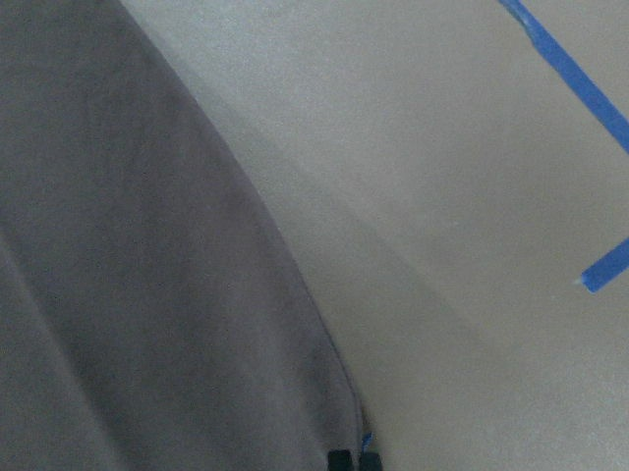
**From where this photo was taken, how far away is pixel (369, 274)?**
~21.2cm

**Of pixel (528, 435) and pixel (190, 72), which one is farther from the camera?**
pixel (190, 72)

**Pixel (344, 43) is how far from the camera?**
~22.8cm

**So is pixel (22, 401) further from the camera than 37cm, would you say?**
no

**Next, the distance between pixel (535, 278) and pixel (528, 435).**
~6.9cm

**the depth at pixel (535, 278)?**
~20.5cm

